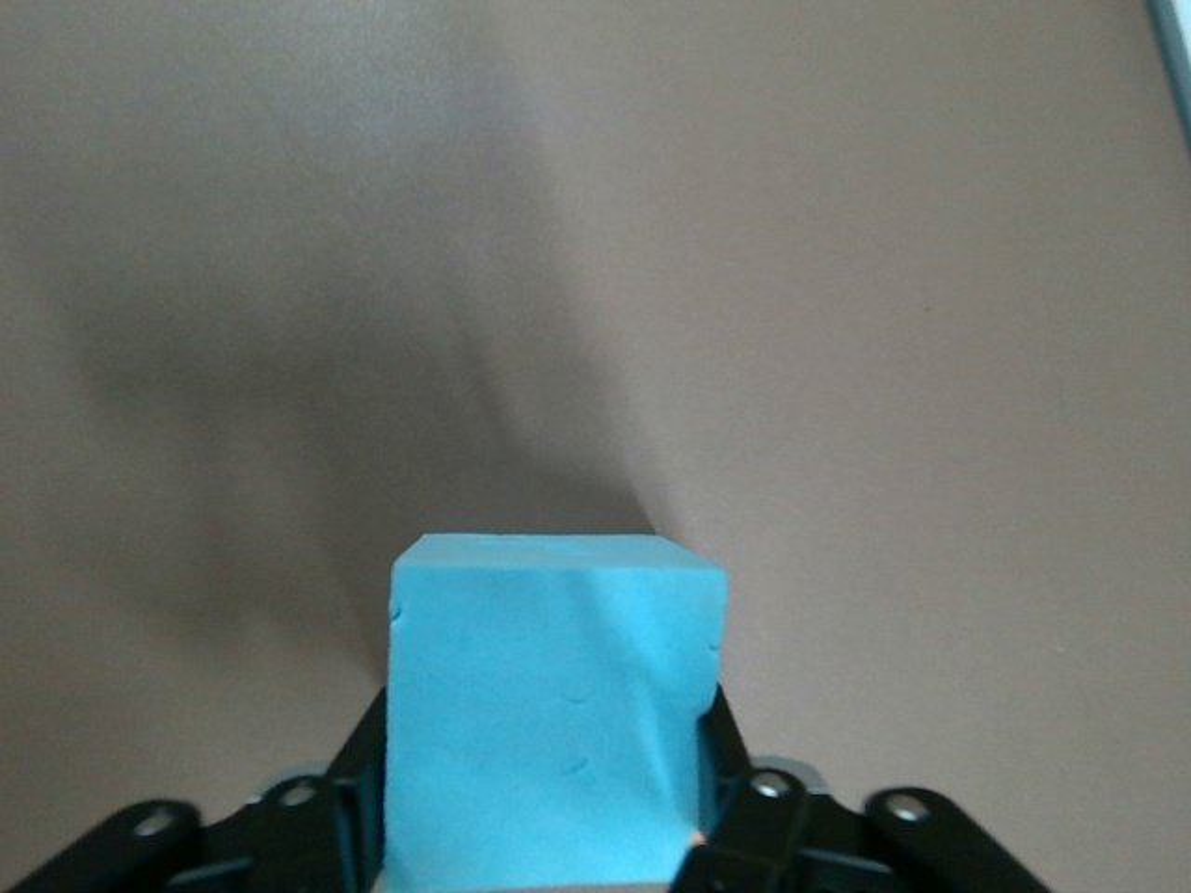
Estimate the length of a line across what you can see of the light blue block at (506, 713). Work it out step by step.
Real size ≈ 5.5 cm
Edge pixels: (390, 712), (699, 716)
Size in the image = √((699 - 390)² + (716 - 712)²) = 309 px
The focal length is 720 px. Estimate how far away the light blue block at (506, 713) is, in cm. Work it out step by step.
Depth = focal length × real size / size in the image = 720 × 5.5 / 309 = 12.8 cm
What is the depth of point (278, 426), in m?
0.175
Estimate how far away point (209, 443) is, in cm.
17.3
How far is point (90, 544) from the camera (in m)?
0.168
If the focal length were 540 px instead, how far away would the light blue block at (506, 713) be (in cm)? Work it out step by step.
Depth = focal length × real size / size in the image = 540 × 5.5 / 309 = 9.6 cm
